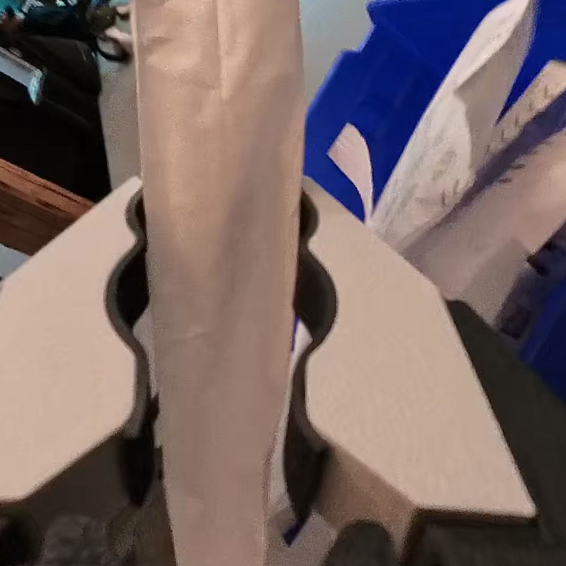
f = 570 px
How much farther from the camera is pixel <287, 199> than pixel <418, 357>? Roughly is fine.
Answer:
~3 cm.
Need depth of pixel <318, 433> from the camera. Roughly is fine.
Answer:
~7 cm.
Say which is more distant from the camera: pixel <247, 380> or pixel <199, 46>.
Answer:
Pixel <247, 380>.
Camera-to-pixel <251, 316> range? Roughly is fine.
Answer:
~13 cm.
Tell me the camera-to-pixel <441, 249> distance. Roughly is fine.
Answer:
~19 cm.
